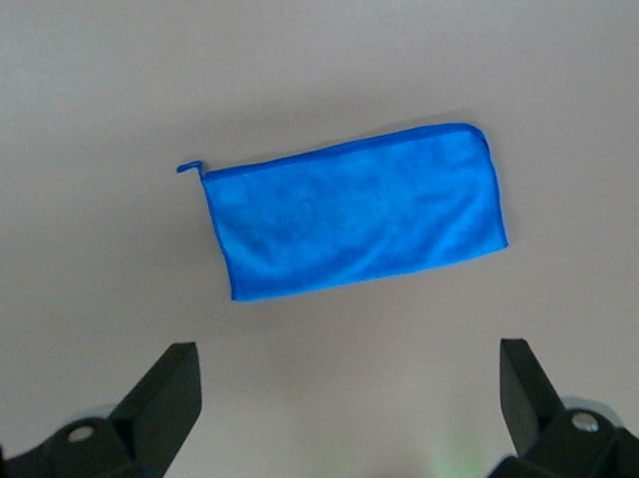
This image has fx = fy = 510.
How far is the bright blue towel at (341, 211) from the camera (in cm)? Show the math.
Real size ≈ 29.6 cm
Opposite edges: (216, 232), (497, 185)
Size in the image = √((497 - 216)² + (232 - 185)²) = 285 px
Distance from the camera = focal length × real size / size in the image = 510 × 29.6 / 285 = 53.0 cm
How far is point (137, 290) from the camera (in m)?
0.56
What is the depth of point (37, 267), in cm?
54.8
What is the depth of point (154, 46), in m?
0.49
